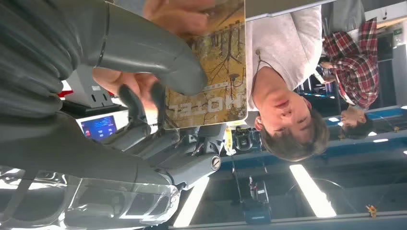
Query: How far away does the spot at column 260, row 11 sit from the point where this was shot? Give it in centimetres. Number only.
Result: 22.1
